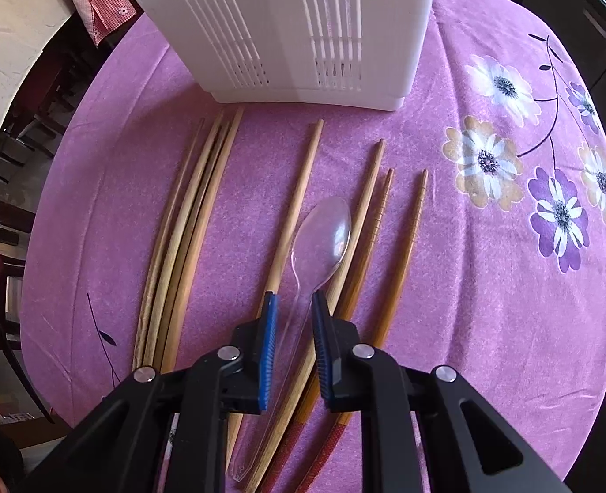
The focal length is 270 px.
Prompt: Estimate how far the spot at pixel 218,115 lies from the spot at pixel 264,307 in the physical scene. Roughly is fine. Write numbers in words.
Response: thirteen centimetres

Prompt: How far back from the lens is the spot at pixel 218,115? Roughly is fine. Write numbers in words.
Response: seventeen centimetres

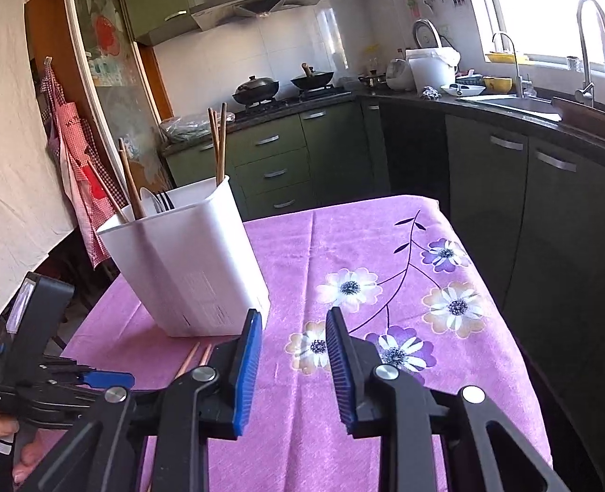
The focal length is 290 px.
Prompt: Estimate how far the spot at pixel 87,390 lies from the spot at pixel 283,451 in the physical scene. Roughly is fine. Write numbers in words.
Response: fifteen centimetres

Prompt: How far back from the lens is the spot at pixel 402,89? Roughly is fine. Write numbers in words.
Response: one hundred thirty-one centimetres

